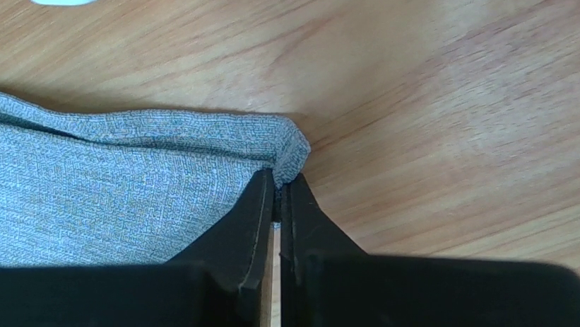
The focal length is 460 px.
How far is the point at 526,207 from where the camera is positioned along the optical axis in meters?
0.140

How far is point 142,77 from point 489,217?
0.121 m

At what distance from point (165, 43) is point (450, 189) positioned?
0.102 meters

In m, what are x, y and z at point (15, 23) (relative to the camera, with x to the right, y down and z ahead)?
(-0.097, -0.050, 0.154)

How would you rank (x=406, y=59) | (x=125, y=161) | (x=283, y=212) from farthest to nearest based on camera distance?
(x=125, y=161) > (x=406, y=59) > (x=283, y=212)

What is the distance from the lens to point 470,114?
13.5cm

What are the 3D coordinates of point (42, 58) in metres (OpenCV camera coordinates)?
(-0.088, -0.037, 0.156)

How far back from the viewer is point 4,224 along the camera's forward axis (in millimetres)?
181

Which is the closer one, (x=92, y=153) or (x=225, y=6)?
(x=225, y=6)

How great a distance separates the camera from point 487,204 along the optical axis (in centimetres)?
14.2

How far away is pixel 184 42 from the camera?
0.145 m

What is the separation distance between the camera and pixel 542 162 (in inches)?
5.32

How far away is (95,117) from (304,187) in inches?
3.13

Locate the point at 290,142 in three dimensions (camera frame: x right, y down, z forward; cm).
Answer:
(0.0, -0.7, 14.4)

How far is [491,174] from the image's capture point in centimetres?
13.9

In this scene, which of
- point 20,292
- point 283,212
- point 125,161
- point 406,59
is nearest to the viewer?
point 20,292

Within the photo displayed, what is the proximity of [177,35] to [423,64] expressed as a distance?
0.077 m

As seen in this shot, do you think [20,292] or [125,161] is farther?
[125,161]

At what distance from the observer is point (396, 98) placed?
0.138 metres

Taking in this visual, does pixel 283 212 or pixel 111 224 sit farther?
pixel 111 224

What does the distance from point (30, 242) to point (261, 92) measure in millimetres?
116

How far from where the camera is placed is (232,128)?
0.487 feet
